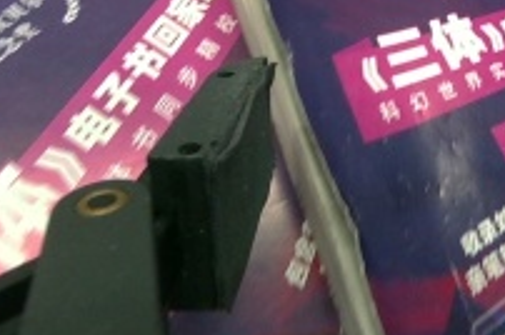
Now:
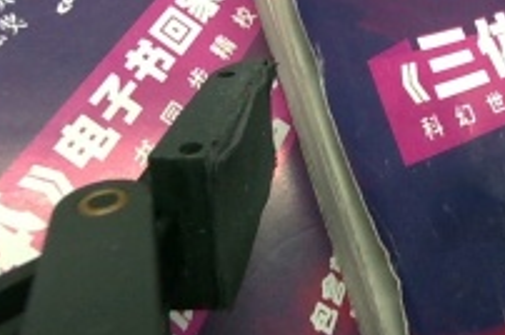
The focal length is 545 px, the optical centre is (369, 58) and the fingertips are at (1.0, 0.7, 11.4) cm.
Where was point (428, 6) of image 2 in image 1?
[387, 9]
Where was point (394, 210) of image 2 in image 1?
[353, 178]
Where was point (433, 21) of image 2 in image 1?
[392, 22]
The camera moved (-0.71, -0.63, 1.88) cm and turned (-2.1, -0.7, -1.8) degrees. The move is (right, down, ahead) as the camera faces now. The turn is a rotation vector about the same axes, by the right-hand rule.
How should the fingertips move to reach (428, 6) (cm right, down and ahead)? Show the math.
In image 1: (387, 9)
Lens distortion: small
Corrected for the turn = (387, 9) rotated by (2.1, 0.7, 1.8) degrees = (396, -11)
Disparity in x = 396 − 428 = -32 px
Pixels from centre = 396 − 369 = 27 px
Depth = (focal length × move right − pixels from centre × move ahead) / disparity = (545 × (-0.71) − 27 × 1.88) / (-32) = (-386.95 − 50.76) / (-32) = -437.71 / (-32) = 13.7 cm
Right of the camera = (x − centre x) × depth / focal length = (428 − 369) × 13.7 / 545 = 1.5 cm
Down from the camera = (y − centre y) × depth / focal length = (6 − 58) × 13.7 / 545 = -1.3 cm
Offset = (right, down, depth) − fingertips = (1.5, -1.3, 13.7) − (1.0, 0.7, 11.4) = (0.5, -2.0, 2.3) cm
Between the fingers? no
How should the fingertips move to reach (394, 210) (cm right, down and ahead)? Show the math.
In image 1: (353, 178)
Lens distortion: small
Corrected for the turn = (353, 178) rotated by (2.1, 0.7, 1.8) degrees = (356, 157)
Disparity in y = 157 − 210 = -53 px
Pixels from centre = 157 − 58 = 99 px
Depth = (focal length × move down − pixels from centre × move ahead) / disparity = (545 × (-0.63) − 99 × 1.88) / (-53) = (-343.35 − 186.12) / (-53) = -529.47 / (-53) = 10.0 cm
Right of the camera = (x − centre x) × depth / focal length = (394 − 369) × 10.0 / 545 = 0.5 cm
Down from the camera = (y − centre y) × depth / focal length = (210 − 58) × 10.0 / 545 = 2.8 cm
Offset = (right, down, depth) − fingertips = (0.5, 2.8, 10.0) − (1.0, 0.7, 11.4) = (-0.5, 2.1, -1.4) cm
Between the fingers? maybe
